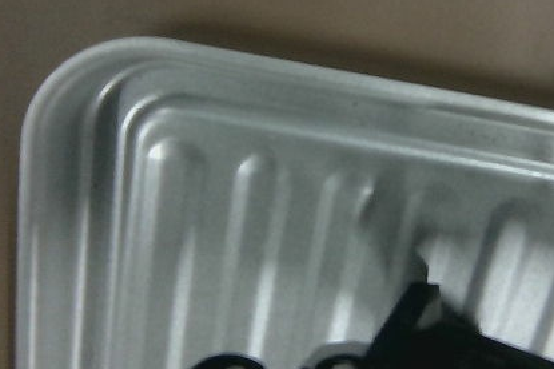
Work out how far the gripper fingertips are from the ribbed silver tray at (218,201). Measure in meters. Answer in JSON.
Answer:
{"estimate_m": 0.060}
